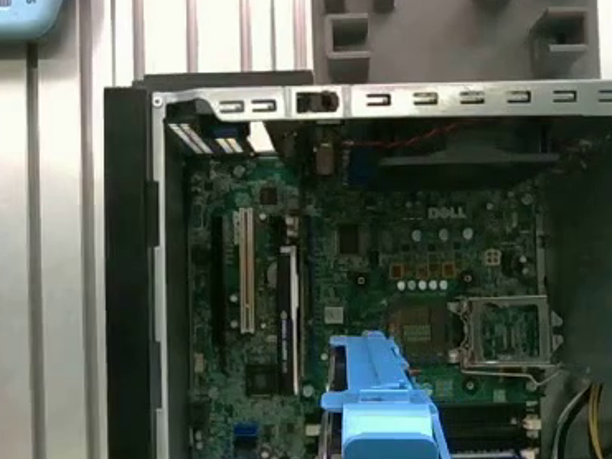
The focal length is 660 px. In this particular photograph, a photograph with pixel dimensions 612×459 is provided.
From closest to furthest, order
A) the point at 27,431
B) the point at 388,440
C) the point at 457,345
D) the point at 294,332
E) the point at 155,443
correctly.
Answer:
the point at 388,440
the point at 155,443
the point at 294,332
the point at 457,345
the point at 27,431

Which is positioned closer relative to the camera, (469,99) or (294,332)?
(469,99)

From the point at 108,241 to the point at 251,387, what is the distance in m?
0.185

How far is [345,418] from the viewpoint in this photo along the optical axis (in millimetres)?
132

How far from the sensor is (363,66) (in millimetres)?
457

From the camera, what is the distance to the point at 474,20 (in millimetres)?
480

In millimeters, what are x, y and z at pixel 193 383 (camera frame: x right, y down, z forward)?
(-77, 107, 454)

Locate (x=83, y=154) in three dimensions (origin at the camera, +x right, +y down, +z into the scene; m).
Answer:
(-0.163, -0.055, 0.493)

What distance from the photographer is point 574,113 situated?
305 mm

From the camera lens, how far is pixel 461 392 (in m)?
0.446

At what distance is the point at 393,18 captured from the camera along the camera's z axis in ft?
1.580

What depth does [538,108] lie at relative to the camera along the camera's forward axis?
0.304 m

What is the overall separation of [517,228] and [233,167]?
20.4cm

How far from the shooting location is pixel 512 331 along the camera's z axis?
1.454ft

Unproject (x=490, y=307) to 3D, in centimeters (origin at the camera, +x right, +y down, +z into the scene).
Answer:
(12.8, 5.4, 44.7)

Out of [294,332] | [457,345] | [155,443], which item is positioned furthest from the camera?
[457,345]

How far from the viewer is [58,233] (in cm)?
48.8

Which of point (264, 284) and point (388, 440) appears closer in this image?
point (388, 440)

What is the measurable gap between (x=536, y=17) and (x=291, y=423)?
34.2cm

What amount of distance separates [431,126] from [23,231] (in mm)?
323

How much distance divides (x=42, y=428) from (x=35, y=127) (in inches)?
8.70

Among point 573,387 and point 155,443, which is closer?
point 155,443

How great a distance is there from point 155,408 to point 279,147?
19.5 centimetres
